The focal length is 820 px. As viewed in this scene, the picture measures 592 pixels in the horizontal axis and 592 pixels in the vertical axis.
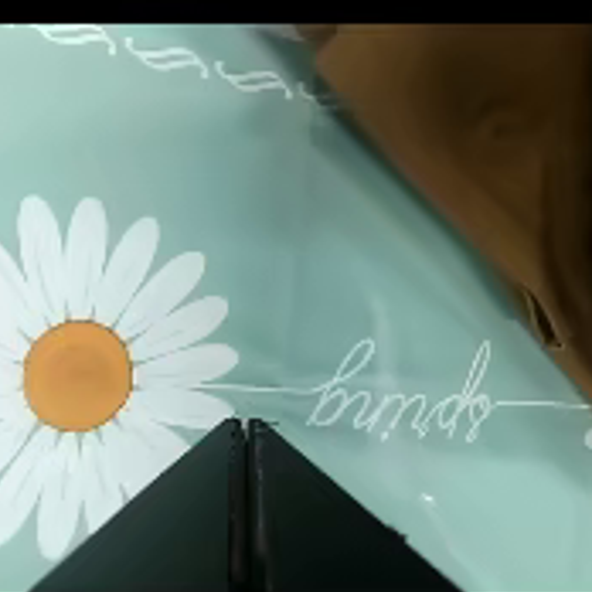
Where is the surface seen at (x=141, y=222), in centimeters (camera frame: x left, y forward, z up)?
(5.4, 28.2, 2.5)

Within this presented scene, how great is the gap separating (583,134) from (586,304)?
7.8 cm

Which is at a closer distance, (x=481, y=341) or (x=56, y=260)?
(x=56, y=260)

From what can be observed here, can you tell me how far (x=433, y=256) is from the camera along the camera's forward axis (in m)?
0.350

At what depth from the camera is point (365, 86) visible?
1.065 ft

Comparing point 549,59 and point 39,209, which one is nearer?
point 39,209

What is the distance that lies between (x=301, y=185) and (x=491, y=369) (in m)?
0.125

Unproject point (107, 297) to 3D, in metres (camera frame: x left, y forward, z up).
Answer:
(0.064, 0.275, -0.001)

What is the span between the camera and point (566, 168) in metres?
0.380

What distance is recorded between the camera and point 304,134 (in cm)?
31.6

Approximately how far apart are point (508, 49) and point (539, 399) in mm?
158

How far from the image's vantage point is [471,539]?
364mm

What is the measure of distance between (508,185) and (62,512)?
0.754 feet

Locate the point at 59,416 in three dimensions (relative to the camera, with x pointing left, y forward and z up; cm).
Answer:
(7.8, 26.6, -4.0)

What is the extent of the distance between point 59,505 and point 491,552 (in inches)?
7.97

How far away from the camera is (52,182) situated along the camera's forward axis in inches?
10.47

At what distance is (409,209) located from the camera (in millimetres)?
343

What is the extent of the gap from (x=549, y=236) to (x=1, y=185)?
9.45 inches

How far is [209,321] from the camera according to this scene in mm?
296

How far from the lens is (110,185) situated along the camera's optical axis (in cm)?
27.6
